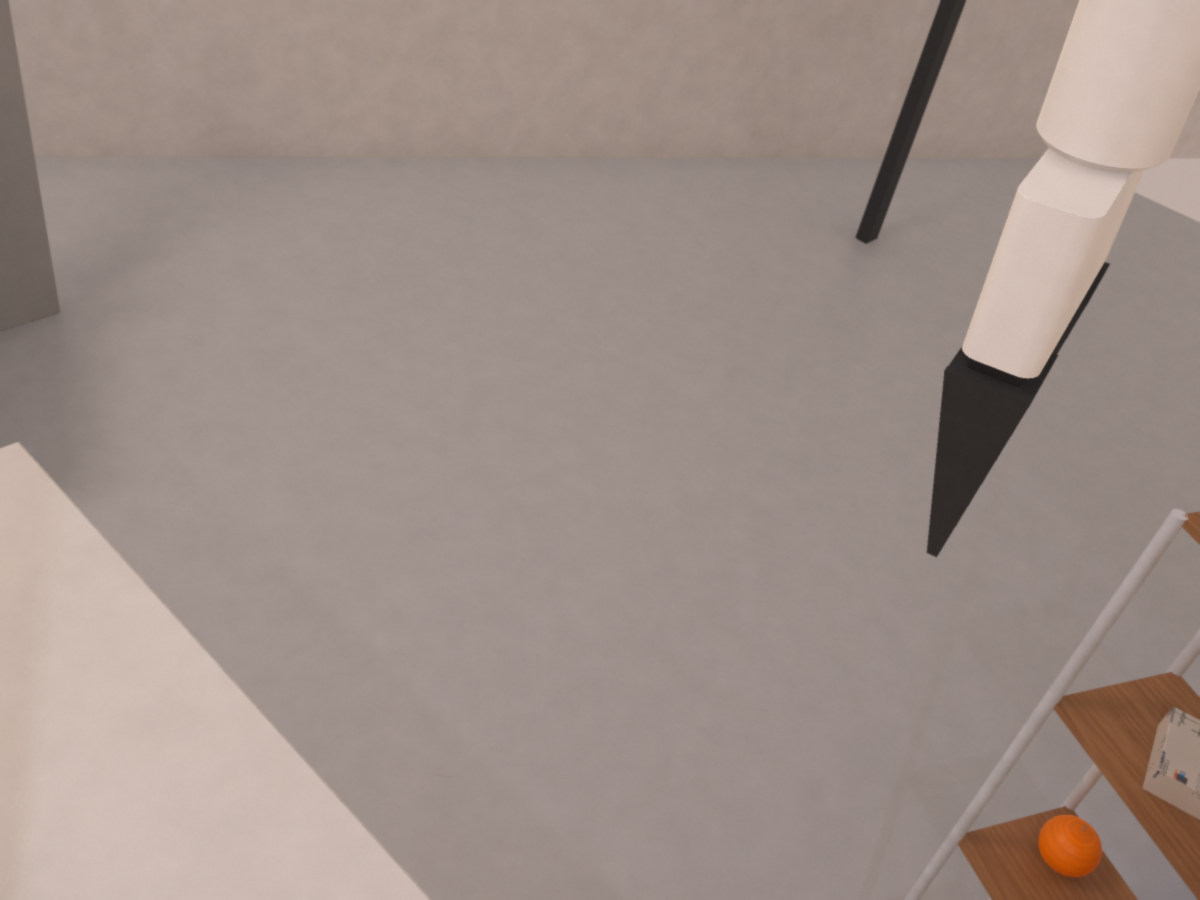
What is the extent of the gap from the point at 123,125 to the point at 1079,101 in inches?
116.36

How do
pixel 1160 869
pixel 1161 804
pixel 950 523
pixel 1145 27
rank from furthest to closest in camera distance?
pixel 1160 869 > pixel 1161 804 > pixel 950 523 > pixel 1145 27

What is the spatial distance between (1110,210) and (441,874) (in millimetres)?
1437

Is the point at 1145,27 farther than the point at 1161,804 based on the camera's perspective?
No

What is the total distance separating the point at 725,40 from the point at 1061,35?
1.238m

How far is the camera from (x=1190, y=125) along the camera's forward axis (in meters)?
4.150

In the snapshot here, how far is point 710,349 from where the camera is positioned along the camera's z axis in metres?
2.681

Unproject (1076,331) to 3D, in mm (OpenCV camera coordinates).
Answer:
(1317, -328, 3063)

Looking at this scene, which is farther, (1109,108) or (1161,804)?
(1161,804)

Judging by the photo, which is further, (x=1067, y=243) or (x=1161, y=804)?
(x=1161, y=804)

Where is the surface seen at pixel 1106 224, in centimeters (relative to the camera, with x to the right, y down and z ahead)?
(15.7, -7.0, 34.4)

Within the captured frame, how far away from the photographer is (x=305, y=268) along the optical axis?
264.8 cm

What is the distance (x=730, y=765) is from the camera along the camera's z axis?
69.77 inches

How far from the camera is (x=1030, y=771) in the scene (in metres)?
1.866

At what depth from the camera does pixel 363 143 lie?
3102 millimetres

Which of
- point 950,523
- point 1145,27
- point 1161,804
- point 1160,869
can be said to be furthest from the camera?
point 1160,869

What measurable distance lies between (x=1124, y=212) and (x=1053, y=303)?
8.7 cm

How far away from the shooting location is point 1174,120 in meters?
0.334

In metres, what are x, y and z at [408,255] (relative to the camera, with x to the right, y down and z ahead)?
(-0.479, -0.487, 2.771)

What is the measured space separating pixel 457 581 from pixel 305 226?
1.244 metres

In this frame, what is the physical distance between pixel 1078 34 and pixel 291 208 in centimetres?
272.9

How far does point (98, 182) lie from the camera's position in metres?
2.783

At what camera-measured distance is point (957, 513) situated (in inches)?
16.72
